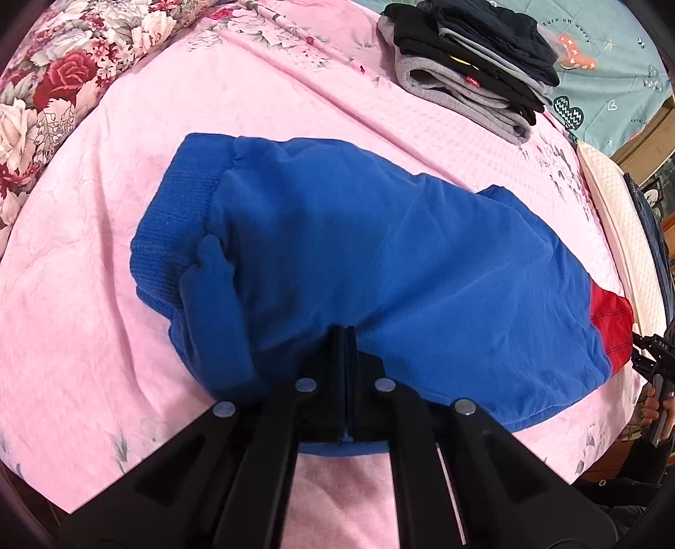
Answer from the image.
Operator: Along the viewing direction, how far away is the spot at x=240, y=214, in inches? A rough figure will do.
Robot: 4 in.
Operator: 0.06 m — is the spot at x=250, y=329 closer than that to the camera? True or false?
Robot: false
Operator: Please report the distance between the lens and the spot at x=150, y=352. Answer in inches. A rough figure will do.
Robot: Close to 4 in.
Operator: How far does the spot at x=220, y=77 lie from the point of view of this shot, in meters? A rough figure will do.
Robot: Maybe 0.20 m.
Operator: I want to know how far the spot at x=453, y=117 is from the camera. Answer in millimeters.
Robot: The camera is 277 mm from the spot at x=453, y=117.
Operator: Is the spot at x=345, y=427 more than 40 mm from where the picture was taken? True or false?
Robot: true
